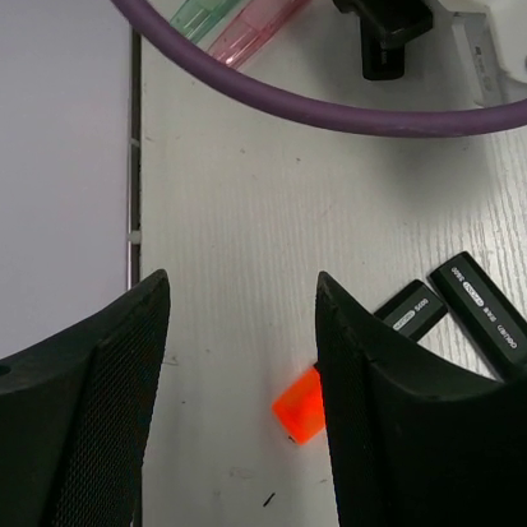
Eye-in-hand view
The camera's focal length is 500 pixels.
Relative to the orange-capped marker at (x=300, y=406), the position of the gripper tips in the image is higher.
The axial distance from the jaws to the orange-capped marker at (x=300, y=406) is 0.4 in.
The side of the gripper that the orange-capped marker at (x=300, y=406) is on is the right.
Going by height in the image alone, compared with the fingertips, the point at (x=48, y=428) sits lower.
